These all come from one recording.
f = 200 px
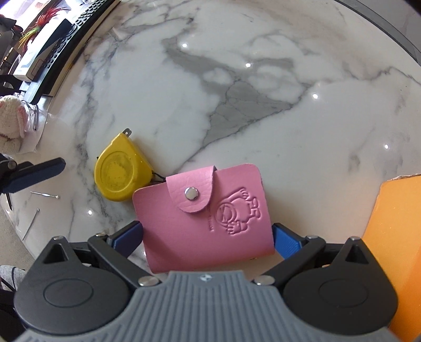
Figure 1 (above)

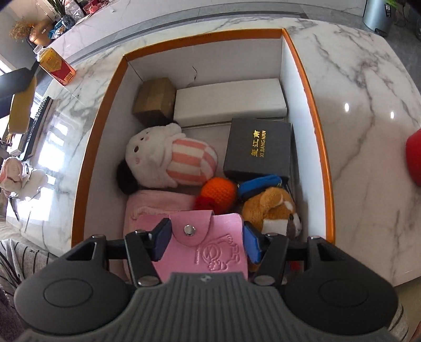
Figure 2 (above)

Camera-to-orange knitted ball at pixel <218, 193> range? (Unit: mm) 210
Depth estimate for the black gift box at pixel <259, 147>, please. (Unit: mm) 220
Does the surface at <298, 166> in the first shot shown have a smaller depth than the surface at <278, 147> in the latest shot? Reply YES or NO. YES
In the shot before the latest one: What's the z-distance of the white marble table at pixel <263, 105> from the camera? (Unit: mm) 178
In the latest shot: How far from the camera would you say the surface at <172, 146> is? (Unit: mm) 214
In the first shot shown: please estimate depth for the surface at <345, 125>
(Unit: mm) 167
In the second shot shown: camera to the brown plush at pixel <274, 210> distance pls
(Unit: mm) 164
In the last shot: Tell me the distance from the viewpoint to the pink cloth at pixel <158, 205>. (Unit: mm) 215
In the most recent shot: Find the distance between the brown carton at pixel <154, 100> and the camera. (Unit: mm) 242
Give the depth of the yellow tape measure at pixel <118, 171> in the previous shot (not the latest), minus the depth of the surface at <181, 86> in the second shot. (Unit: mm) -115
